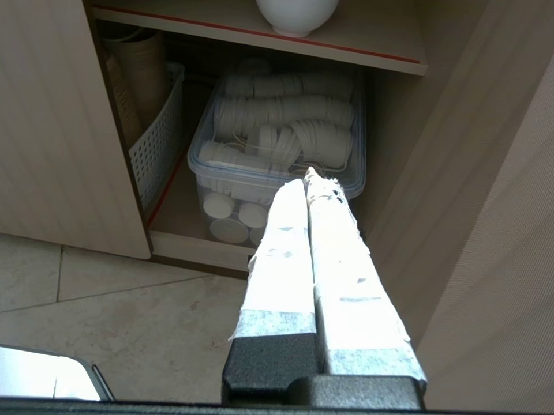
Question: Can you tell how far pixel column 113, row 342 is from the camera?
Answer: 70.9 centimeters

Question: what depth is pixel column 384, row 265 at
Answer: 55.5 centimeters

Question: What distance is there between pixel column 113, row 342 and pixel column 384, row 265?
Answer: 53.2 centimeters

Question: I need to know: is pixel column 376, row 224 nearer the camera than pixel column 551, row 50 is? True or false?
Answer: false

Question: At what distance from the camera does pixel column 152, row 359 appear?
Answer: 69.6 centimeters

